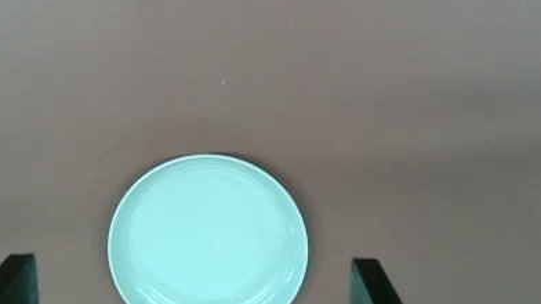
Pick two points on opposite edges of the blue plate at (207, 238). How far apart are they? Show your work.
Real span ~ 19.8 cm
Edge pixels: (108, 249), (307, 249)
Apparent span = 307 - 108 = 199 px
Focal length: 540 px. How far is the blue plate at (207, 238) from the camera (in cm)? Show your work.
Distance = focal length * real span / apparent span = 540 * 19.8 / 199 = 53.7 cm
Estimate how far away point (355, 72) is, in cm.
52.6
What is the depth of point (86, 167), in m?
0.545
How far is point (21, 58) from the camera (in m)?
0.531
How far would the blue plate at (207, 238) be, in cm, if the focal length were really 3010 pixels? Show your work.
Distance = focal length * real span / apparent span = 3010 * 19.8 / 199 = 299.5 cm
